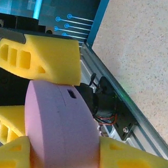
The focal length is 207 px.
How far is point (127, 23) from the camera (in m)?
0.563
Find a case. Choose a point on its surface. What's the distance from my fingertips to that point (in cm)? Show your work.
Where the fingertips would meet: pixel (65, 148), depth ≈ 9.3 cm
Case: pixel (61, 127), depth ≈ 8.0 cm
Ahead = object depth - fingertip depth = 8.0 - 9.3 = -1.3 cm
Right of the fingertips ≈ -0.2 cm
Down from the fingertips ≈ -1.3 cm
Total distance = √(ahead² + right² + down²) = √((-1.3)² + (-0.2)² + (-1.3)²) = 1.8 cm
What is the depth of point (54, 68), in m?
0.105
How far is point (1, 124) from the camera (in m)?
0.141
